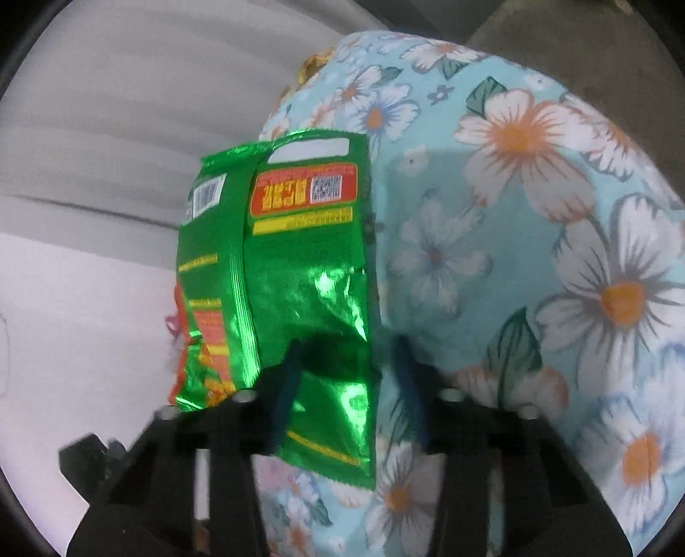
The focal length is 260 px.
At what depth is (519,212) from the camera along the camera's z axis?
81 millimetres

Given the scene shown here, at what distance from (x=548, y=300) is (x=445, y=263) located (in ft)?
0.149

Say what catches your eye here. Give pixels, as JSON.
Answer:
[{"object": "green foil snack bag", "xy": [300, 266]}]

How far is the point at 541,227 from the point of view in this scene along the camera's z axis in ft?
0.244

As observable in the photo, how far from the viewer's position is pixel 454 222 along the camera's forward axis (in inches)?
4.08

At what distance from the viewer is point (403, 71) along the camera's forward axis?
0.145 m

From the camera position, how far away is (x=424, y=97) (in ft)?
0.410

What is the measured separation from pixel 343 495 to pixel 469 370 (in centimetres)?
10.1

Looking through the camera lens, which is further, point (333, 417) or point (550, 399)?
point (333, 417)

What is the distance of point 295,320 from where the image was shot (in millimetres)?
118

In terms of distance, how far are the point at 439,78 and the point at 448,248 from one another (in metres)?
0.111

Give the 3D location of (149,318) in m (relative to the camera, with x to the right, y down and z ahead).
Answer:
(-1.080, 0.190, 1.128)

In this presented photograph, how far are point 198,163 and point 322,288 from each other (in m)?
1.299

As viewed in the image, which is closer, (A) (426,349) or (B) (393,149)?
(A) (426,349)

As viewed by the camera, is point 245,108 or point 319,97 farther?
point 245,108

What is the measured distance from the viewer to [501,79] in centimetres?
8.6

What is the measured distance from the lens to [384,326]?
122 mm

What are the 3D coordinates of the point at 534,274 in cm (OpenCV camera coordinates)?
(6.3, -0.3, 7.5)
